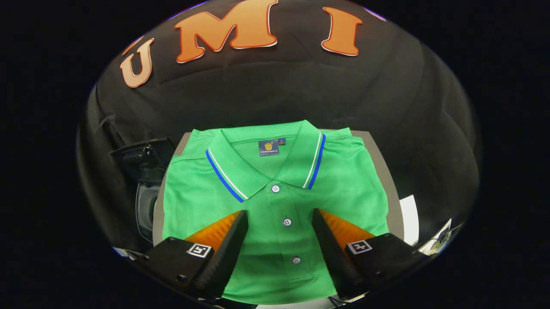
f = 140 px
Camera-to-point x=291, y=82 range?
A) 17.8 in
B) 8.2 in
A) 17.8 in
Camera-to-point x=187, y=242 range?
A) 0.6 in
B) 2.6 in
C) 5.7 in
D) 1.2 in
B) 2.6 in
Camera-to-point x=313, y=238 range?
A) 5.2 in
B) 8.5 in
A) 5.2 in
Camera-to-point x=337, y=220 range?
A) 4.5 in
B) 2.3 in
A) 4.5 in
Camera-to-point x=199, y=170 range?
A) 5.0 in
B) 10.8 in
C) 3.4 in
D) 7.4 in
D) 7.4 in
Camera-to-point x=279, y=157 range?
A) 5.7 in
B) 8.2 in
B) 8.2 in
